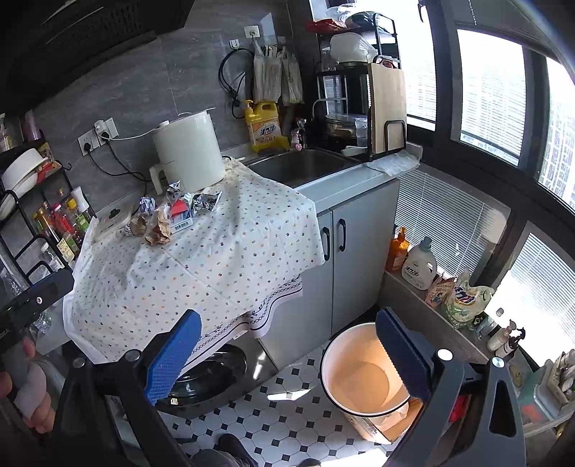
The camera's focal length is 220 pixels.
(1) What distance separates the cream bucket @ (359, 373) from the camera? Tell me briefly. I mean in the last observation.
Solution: 59.2 cm from the camera.
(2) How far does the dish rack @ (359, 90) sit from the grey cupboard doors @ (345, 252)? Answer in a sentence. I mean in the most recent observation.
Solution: It comes to 72.4 cm.
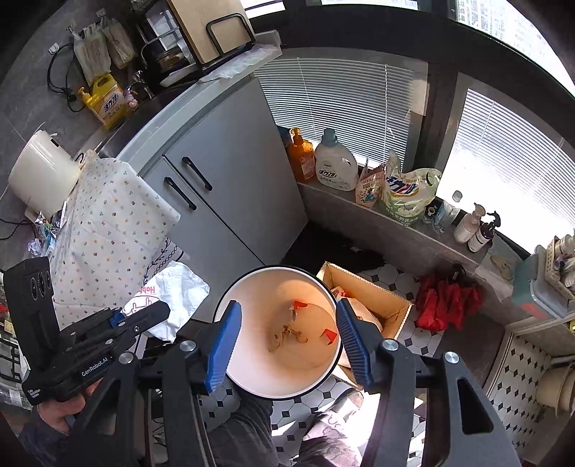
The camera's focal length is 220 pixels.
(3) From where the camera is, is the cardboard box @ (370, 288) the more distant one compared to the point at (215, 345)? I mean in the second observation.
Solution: Yes.
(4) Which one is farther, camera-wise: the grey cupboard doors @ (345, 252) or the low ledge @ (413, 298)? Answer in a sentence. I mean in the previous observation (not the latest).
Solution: The low ledge is further.
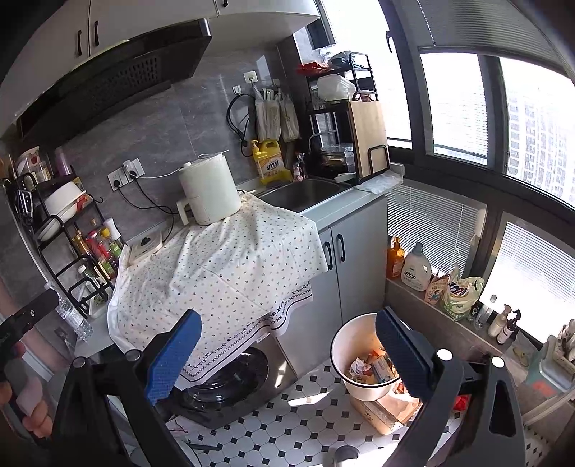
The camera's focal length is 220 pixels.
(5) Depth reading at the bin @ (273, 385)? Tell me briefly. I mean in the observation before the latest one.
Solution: 35.7 cm or so.
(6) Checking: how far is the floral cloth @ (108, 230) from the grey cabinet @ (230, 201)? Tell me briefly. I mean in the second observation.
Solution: roughly 35.5 cm
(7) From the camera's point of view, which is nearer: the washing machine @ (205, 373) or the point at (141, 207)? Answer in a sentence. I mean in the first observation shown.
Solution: That's the point at (141, 207).
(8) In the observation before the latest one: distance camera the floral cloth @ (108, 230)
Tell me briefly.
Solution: Roughly 31.5 cm.
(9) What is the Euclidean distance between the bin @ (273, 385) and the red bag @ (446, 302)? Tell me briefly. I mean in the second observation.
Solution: 72.2 cm or so.
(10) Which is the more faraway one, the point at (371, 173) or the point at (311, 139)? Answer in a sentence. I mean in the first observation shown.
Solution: The point at (311, 139), it's more distant.
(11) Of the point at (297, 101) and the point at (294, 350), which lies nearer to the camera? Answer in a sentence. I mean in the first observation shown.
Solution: Pretty sure it's the point at (297, 101).
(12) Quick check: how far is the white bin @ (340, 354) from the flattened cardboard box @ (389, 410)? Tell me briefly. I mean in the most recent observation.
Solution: About 31.3 cm apart.
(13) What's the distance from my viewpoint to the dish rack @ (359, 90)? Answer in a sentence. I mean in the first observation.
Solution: The dish rack @ (359, 90) sits about 76.2 cm away.
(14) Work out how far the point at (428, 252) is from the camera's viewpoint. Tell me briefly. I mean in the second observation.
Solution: Approximately 70.4 cm.
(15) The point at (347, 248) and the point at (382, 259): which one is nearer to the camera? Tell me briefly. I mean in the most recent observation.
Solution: The point at (347, 248).
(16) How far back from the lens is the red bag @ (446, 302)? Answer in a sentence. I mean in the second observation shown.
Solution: It's about 68.0 cm away.
